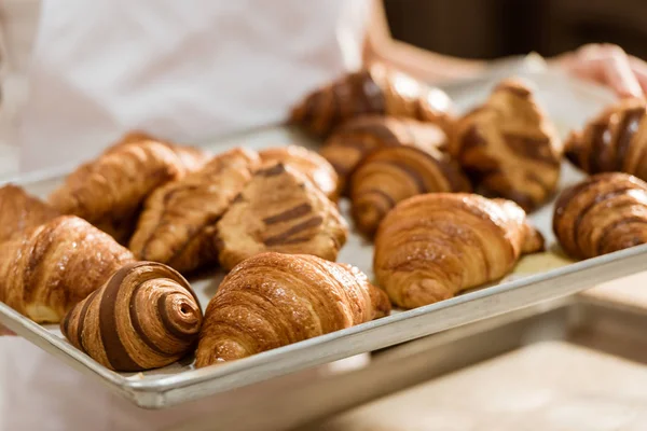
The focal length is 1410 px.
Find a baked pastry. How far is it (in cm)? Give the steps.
Pixel: (284, 306)
Opposite edges: (204, 325), (379, 289)
Size in the image = √((379 - 204)² + (325 - 289)²) = 179 px
Actual size ≈ 12.1 cm
Distance from the camera = focal length × actual size / size in the image = 1410 × 12.1 / 179 = 95.3 cm
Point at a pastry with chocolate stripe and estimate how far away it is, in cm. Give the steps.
Pixel: (279, 219)
Opposite edges: (217, 225), (339, 213)
Size in the image = √((339 - 217)² + (225 - 213)²) = 123 px
Actual size ≈ 9.6 cm
Distance from the camera = focal length × actual size / size in the image = 1410 × 9.6 / 123 = 110.0 cm
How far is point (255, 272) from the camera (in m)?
0.970
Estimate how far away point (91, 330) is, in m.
0.951
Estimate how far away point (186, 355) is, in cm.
97.0
